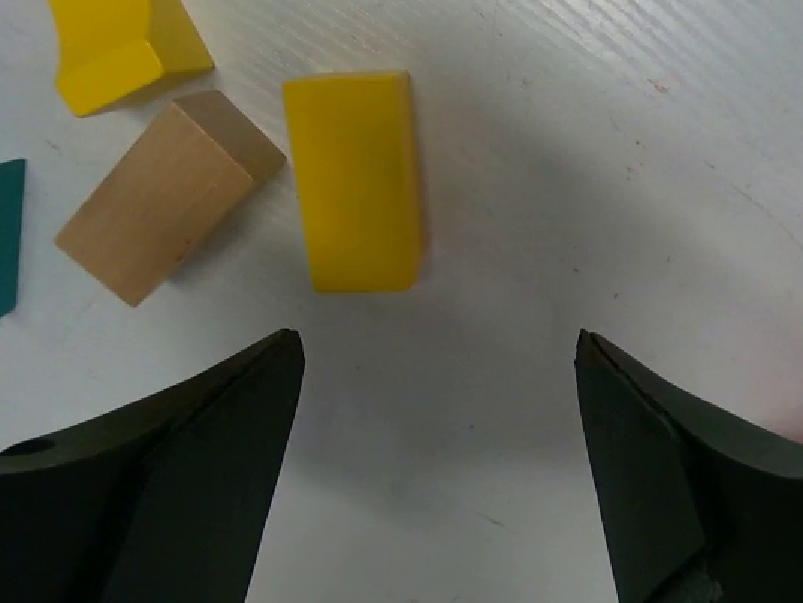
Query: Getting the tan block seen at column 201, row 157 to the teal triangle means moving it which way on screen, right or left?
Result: left
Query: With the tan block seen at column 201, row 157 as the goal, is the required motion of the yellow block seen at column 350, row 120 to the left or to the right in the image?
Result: left
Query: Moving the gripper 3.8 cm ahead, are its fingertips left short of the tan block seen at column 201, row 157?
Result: no
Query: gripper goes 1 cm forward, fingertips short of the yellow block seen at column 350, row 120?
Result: yes
